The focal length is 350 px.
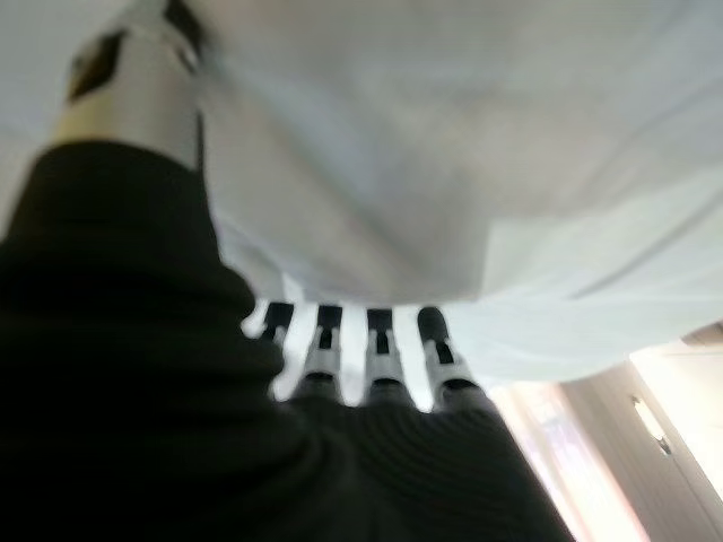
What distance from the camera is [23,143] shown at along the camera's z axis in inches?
4.43

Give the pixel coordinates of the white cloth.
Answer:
(452, 169)

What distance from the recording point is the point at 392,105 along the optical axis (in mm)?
111
